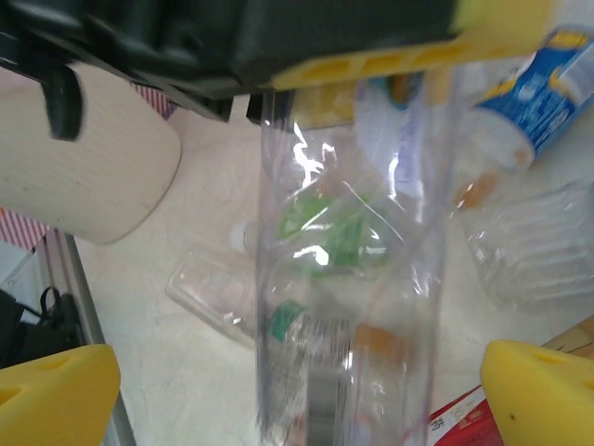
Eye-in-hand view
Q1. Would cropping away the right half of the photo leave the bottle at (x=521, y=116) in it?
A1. no

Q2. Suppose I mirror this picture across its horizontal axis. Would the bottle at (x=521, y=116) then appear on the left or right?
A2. right

